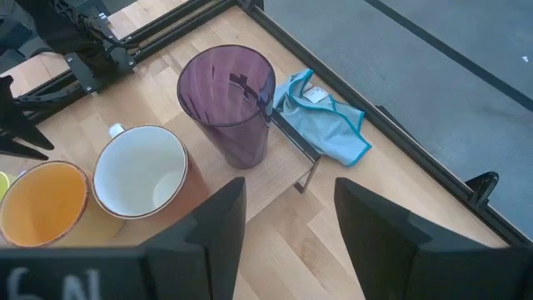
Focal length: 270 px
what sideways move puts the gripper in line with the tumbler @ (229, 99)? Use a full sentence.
The arm's lateral step to align the jaws with the tumbler @ (229, 99) is 2.2 in left.

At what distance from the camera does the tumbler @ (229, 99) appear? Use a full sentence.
Judging by eye, the tumbler @ (229, 99) is 12.9 in from the camera.

